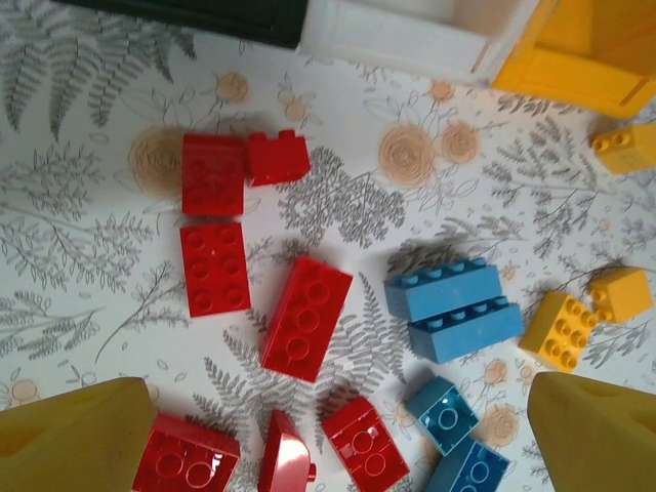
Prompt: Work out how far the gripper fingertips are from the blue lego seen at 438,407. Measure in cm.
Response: ~17.8 cm.

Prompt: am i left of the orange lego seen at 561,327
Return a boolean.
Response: True

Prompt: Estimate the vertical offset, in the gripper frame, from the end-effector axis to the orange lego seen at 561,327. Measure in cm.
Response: Down by 9.4 cm.

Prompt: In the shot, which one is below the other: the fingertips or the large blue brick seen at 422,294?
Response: The fingertips.

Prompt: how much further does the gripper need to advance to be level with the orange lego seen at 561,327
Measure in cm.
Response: ~14.8 cm.

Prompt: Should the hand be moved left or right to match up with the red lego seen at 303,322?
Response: Left.

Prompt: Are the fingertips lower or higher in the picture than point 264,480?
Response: Higher.

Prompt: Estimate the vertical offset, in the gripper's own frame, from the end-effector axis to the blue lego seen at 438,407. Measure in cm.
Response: Down by 12.5 cm.

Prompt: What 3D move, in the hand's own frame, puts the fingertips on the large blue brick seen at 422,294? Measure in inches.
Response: Right by 2.0 in, down by 2.1 in, forward by 4.9 in.

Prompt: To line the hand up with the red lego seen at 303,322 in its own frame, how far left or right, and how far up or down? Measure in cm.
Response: Left by 1.7 cm, down by 6.2 cm.

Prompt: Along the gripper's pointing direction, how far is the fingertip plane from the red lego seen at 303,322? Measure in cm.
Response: ~11.1 cm.

